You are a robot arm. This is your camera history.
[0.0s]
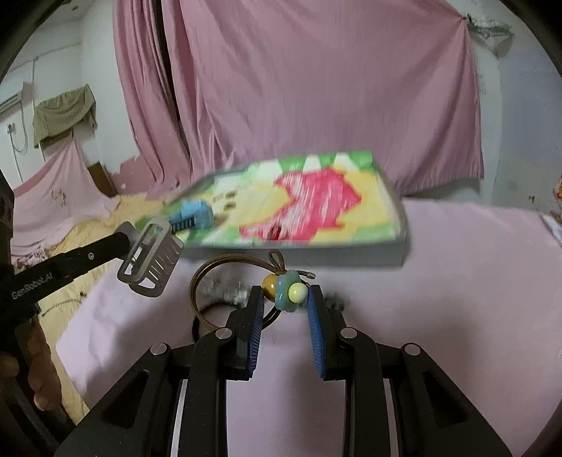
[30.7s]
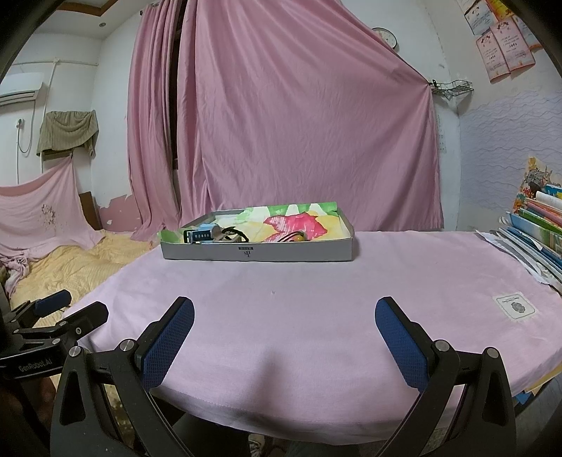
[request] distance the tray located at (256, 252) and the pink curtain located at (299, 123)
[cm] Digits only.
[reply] 98.5
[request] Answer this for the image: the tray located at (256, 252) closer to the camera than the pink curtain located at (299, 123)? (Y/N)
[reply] Y
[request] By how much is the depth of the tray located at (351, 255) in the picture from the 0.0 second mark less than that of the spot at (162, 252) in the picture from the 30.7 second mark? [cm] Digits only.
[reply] 18.2
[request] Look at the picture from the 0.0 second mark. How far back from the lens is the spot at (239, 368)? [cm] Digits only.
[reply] 6.4
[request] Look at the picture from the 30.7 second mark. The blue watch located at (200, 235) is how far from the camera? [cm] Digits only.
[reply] 37.2
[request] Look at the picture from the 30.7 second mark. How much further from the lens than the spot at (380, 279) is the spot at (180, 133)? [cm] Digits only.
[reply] 86.4
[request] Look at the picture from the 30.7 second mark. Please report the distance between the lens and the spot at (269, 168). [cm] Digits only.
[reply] 113.8
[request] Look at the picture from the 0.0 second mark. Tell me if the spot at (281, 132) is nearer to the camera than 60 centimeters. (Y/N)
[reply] N
